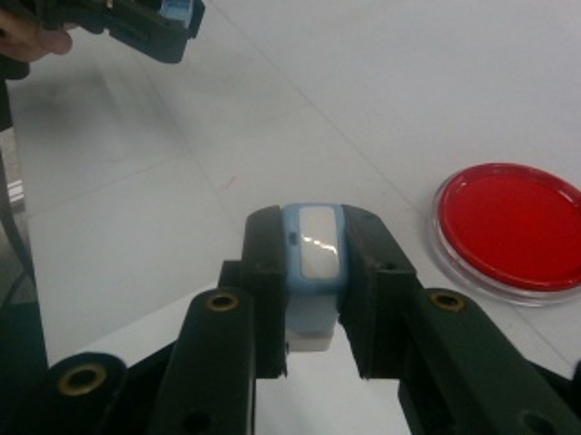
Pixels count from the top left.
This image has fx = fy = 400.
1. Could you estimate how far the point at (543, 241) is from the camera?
About 7.5 in
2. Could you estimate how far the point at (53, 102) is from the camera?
About 11.8 in
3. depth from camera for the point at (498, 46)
About 12.3 in
